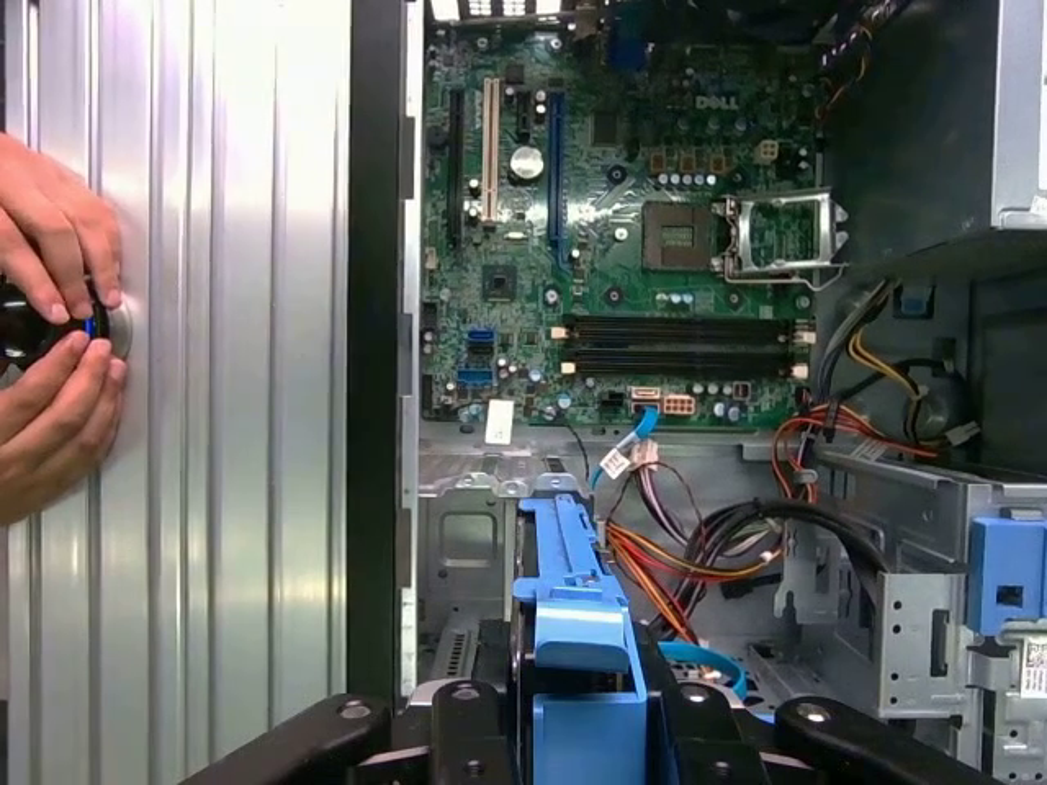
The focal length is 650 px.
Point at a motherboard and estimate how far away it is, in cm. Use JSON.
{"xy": [586, 162], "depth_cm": 39.6}
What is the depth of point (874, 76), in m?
0.35
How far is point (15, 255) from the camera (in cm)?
34.8
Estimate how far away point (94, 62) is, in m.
0.41
